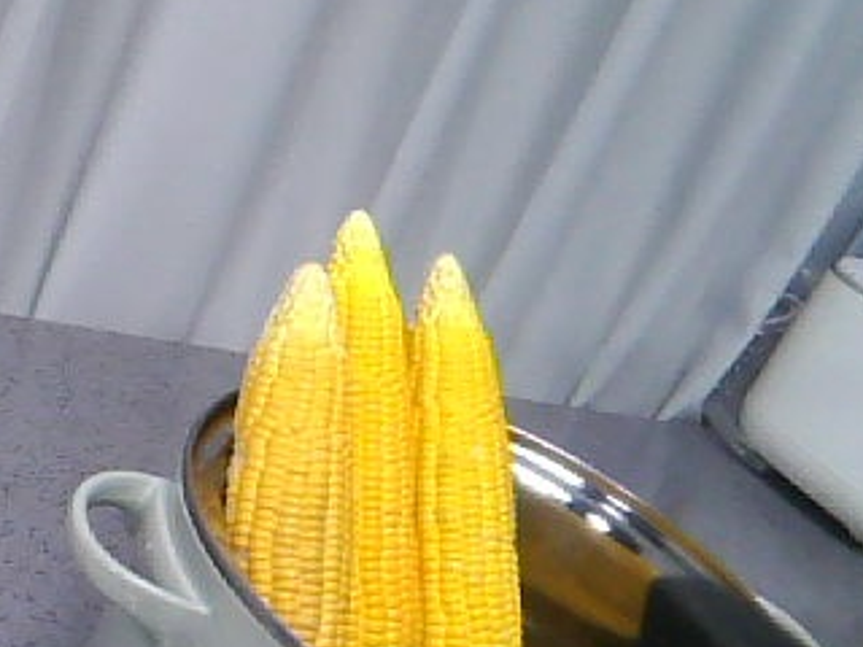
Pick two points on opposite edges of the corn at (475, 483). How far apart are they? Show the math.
Physical size ≈ 3.7 cm
Edges: (416, 483), (511, 483)
Apparent size = 511 - 416 = 95 px
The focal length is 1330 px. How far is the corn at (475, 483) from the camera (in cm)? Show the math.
Distance from the camera = focal length * physical size / apparent size = 1330 * 3.7 / 95 = 51.8 cm
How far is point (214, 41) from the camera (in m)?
0.759
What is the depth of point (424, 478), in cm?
51.3
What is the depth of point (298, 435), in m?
0.457
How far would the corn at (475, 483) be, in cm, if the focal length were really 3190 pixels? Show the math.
Distance from the camera = focal length * physical size / apparent size = 3190 * 3.7 / 95 = 124.2 cm
